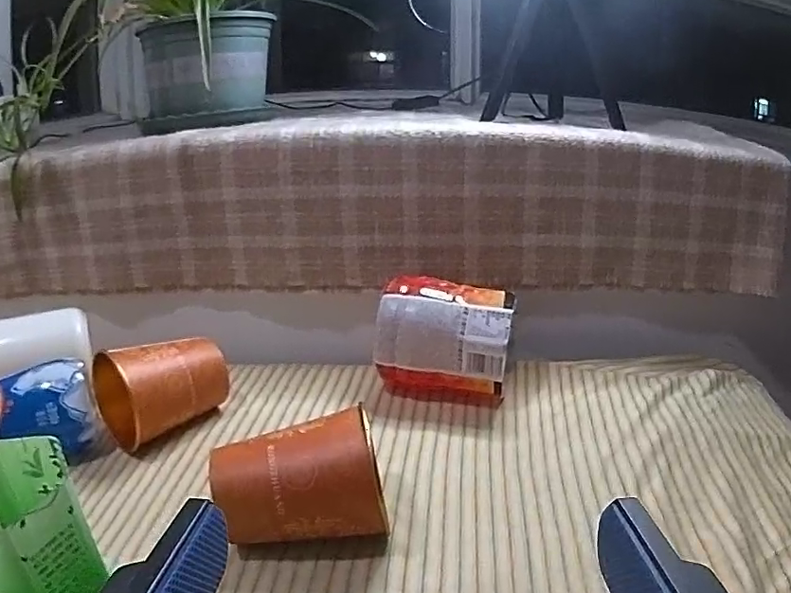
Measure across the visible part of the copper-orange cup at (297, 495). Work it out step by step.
Real size ≈ 5.5 cm
Opposite edges: (284, 430), (306, 539)
Size in the image = √((306 − 284)² + (539 − 430)²) = 111 px
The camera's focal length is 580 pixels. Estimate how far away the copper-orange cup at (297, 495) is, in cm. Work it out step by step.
Depth = focal length × real size ÷ size in the image = 580 × 5.5 ÷ 111 = 28.7 cm
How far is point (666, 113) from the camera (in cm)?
112.5
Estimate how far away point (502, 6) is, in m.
1.02
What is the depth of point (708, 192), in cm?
43.4
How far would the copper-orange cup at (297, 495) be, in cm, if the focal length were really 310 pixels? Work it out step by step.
Depth = focal length × real size ÷ size in the image = 310 × 5.5 ÷ 111 = 15.4 cm
